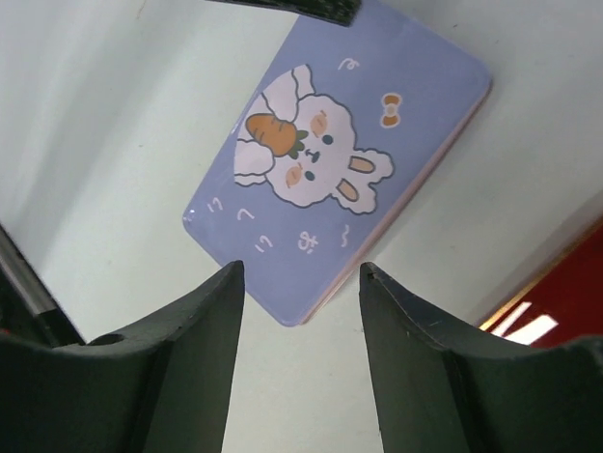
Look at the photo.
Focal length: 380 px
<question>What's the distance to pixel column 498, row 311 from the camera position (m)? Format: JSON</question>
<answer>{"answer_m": 0.238}</answer>
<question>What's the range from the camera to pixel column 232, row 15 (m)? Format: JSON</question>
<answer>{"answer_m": 0.306}</answer>
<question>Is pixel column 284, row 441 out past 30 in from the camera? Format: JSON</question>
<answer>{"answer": false}</answer>
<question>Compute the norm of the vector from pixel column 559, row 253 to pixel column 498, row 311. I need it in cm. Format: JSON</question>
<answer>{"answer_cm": 5.0}</answer>
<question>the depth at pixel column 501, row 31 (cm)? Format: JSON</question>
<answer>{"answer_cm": 22.8}</answer>
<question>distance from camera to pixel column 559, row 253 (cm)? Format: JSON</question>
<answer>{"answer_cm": 22.4}</answer>
